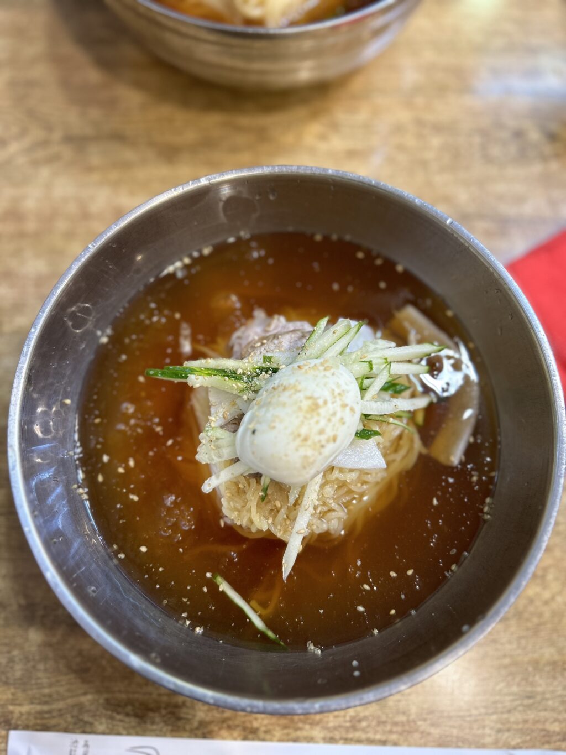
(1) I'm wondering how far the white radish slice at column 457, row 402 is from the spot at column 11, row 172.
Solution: About 9.3 inches
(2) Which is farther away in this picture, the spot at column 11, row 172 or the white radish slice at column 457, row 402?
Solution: The spot at column 11, row 172
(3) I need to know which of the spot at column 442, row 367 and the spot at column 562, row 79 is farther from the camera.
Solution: The spot at column 562, row 79
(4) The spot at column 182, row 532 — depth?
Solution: About 12.8 inches
